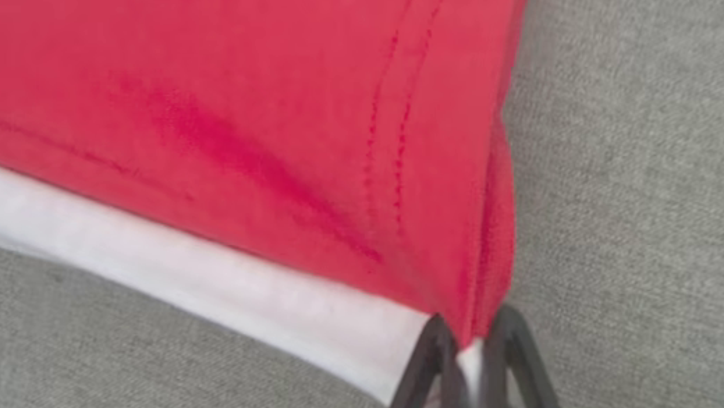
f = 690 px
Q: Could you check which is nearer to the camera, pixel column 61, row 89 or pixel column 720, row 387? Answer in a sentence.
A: I'd say pixel column 720, row 387.
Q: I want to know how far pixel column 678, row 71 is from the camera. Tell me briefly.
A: 6.2 inches or so.
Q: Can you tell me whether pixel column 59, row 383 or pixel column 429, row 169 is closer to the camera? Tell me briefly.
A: Going with pixel column 429, row 169.
